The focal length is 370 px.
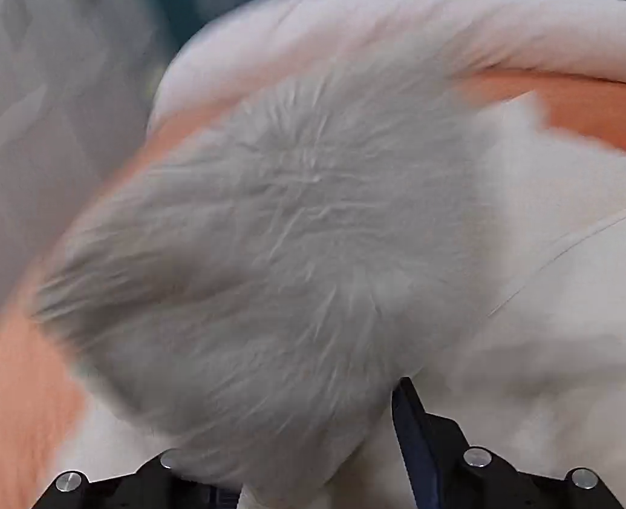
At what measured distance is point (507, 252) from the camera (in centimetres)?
22.4

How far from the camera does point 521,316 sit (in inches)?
7.28

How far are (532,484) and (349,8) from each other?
2.541ft

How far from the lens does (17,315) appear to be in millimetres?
446

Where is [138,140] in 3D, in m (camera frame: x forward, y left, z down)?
(1.595, 0.832, -0.560)

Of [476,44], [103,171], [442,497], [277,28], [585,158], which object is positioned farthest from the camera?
[103,171]

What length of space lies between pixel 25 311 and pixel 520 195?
651mm

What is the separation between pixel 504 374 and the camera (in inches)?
6.29

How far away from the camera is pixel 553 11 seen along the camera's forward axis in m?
0.451

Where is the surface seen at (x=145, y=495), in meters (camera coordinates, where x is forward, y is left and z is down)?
(0.058, 0.035, 0.048)

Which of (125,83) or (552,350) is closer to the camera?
(552,350)

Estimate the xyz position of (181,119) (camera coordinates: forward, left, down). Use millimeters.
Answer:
(843, 325, -339)

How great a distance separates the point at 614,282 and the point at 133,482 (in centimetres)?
25.6

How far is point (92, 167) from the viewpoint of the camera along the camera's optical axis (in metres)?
1.318

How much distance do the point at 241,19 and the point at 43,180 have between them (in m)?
0.922

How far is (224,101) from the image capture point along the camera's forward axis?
788 millimetres

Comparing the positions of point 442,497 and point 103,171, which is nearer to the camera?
point 442,497

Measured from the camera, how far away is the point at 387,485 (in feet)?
0.431

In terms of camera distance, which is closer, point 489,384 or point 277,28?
point 489,384

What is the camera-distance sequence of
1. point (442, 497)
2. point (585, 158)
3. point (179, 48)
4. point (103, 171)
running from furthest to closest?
point (179, 48) → point (103, 171) → point (585, 158) → point (442, 497)

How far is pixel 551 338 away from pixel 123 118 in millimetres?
1808

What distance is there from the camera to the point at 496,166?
296 millimetres

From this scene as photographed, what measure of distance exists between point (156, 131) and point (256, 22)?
1.257 feet
